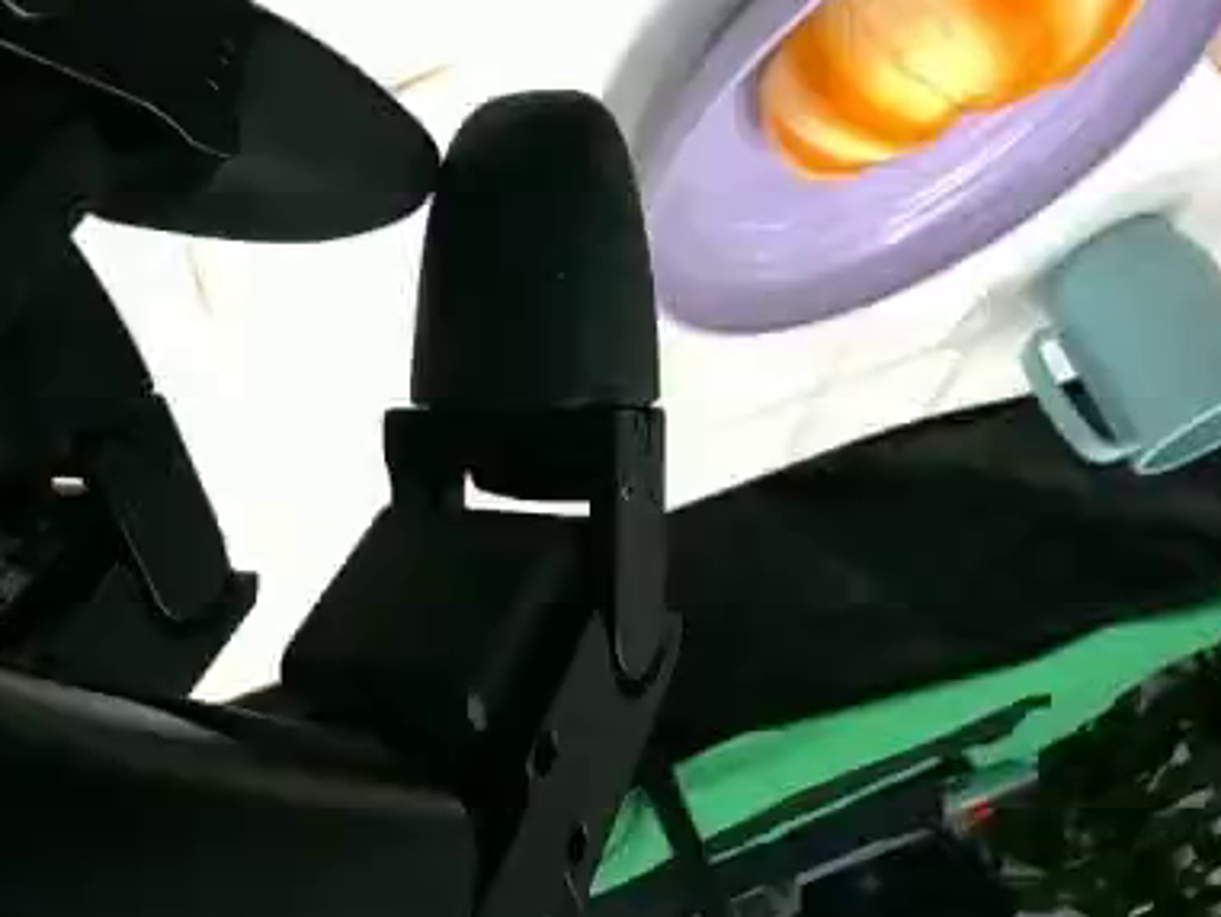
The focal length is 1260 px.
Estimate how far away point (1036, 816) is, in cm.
362.7
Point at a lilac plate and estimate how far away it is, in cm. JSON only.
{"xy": [767, 245], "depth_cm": 42.1}
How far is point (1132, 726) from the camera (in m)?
3.676
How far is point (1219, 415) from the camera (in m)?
0.551
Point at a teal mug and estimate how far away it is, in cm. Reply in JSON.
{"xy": [1180, 363], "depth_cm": 52.4}
